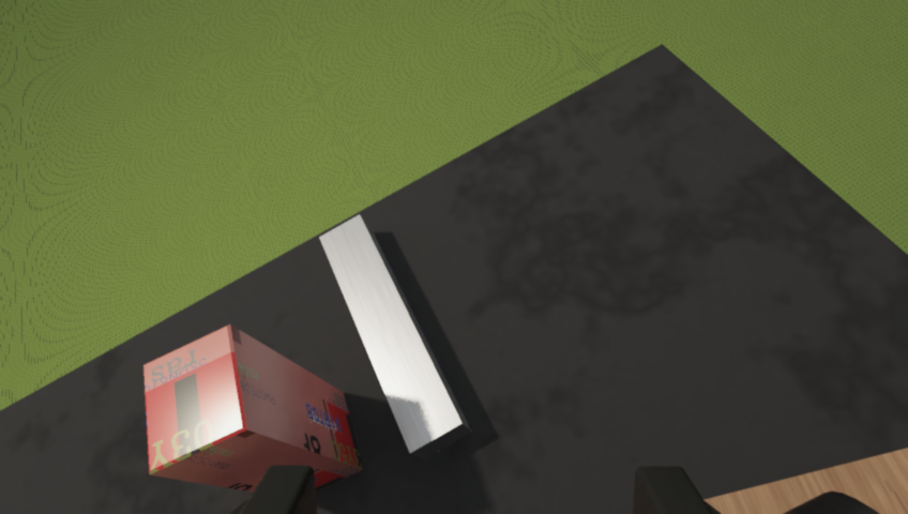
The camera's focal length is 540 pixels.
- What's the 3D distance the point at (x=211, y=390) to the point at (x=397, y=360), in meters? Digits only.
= 0.081
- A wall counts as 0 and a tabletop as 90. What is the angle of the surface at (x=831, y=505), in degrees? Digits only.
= 21
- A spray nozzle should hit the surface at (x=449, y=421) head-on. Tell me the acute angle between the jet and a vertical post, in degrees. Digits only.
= 1
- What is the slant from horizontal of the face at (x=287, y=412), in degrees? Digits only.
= 90
